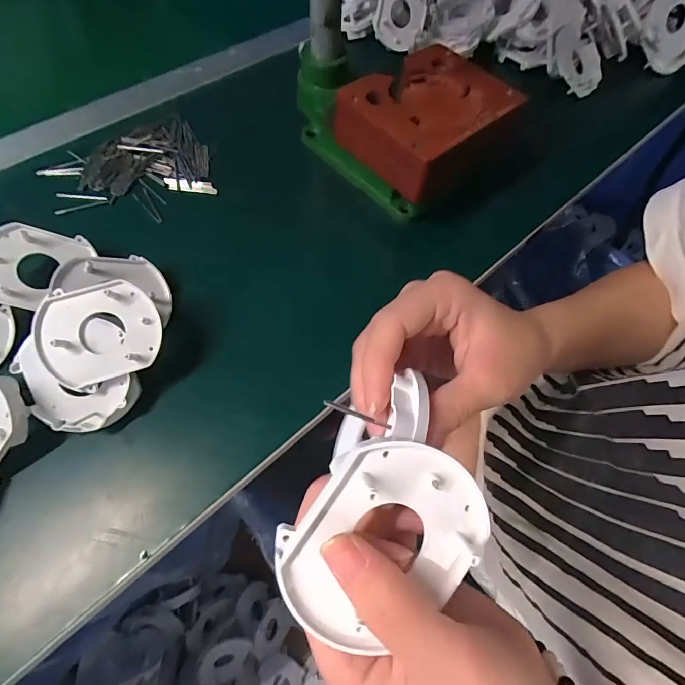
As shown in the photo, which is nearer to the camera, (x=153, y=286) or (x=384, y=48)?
(x=153, y=286)

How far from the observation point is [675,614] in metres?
0.184

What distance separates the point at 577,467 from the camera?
0.961ft

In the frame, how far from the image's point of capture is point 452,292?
173 millimetres

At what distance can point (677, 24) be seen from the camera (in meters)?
0.468

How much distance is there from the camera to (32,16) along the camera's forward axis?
3.015 feet

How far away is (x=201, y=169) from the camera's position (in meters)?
0.350

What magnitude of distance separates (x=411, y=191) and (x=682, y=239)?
7.21 inches

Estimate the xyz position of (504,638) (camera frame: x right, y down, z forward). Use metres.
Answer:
(0.055, 0.100, 0.134)

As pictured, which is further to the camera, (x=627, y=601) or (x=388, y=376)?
(x=627, y=601)

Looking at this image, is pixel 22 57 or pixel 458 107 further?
pixel 22 57

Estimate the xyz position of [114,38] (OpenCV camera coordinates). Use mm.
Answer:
(-605, -807, 1046)

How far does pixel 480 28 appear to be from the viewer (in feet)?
1.374

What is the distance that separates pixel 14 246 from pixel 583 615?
16.07 inches

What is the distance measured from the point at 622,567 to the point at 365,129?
1.072 ft

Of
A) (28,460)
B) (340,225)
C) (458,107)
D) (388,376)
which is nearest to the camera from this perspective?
(388,376)

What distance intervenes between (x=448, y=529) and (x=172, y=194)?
33.4 centimetres

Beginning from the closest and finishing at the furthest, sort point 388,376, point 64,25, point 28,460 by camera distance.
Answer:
point 388,376 < point 28,460 < point 64,25

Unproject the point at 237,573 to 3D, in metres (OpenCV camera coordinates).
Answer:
(-0.155, 0.340, 0.580)

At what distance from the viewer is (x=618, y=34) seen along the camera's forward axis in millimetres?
450

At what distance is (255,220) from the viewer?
355mm

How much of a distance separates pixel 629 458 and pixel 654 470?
22 mm

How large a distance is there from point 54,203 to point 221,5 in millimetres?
1017
